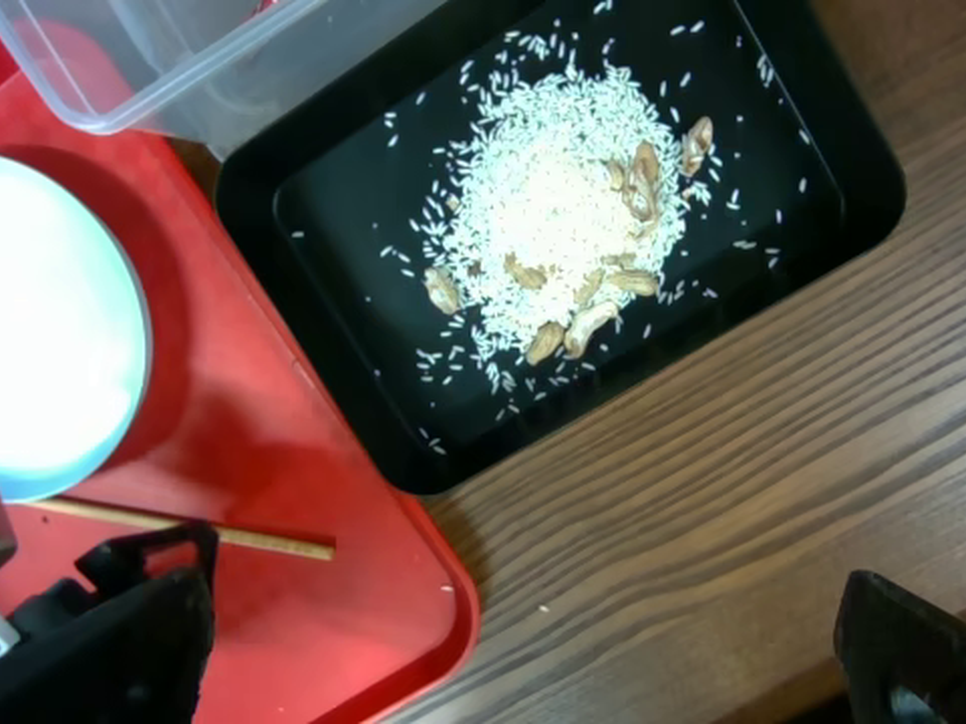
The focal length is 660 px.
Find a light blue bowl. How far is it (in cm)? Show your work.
Position in the image: (17, 312)
Edge pixels: (18, 163), (18, 499)
Size in the image = 499 - 163 = 336 px
Physical size ≈ 18.0 cm
Depth = focal length * physical size / size in the image = 660 * 18.0 / 336 = 35.4 cm
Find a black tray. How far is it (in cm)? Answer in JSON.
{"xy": [316, 184], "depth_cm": 33.5}
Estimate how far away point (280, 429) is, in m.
0.355
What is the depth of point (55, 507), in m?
0.370
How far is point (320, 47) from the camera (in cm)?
26.9
